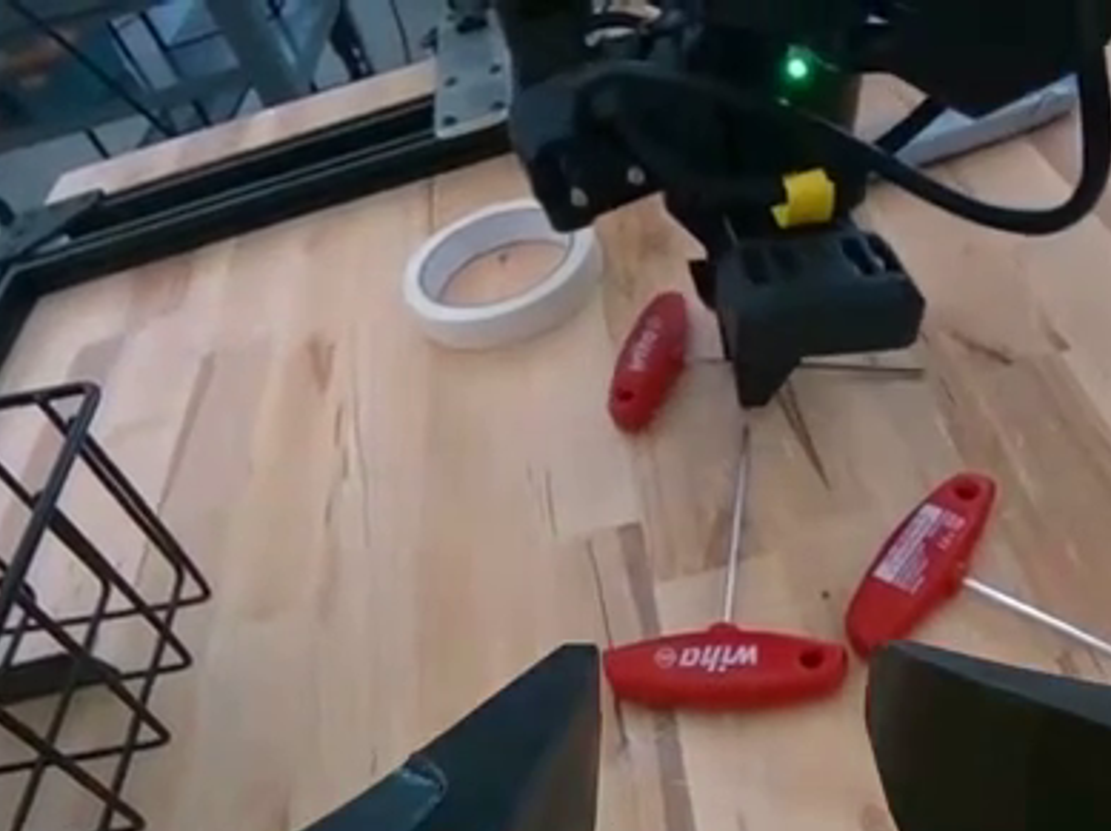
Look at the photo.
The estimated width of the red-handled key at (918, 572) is 1.1 inches.
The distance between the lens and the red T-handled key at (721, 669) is 11.3 inches.
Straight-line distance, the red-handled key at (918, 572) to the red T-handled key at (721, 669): 2.8 inches.
